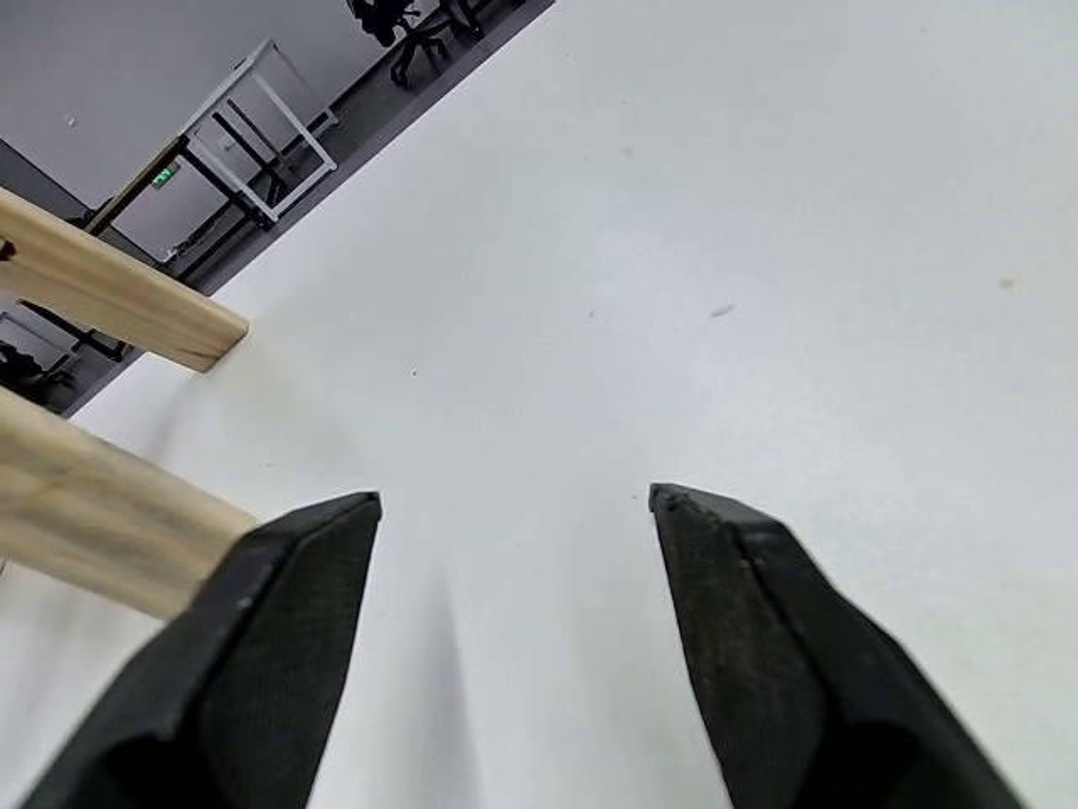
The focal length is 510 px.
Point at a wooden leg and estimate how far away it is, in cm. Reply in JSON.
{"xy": [54, 265], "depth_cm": 24.0}
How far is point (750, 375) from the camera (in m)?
0.114
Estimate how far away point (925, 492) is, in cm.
8.7
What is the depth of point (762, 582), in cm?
6.2
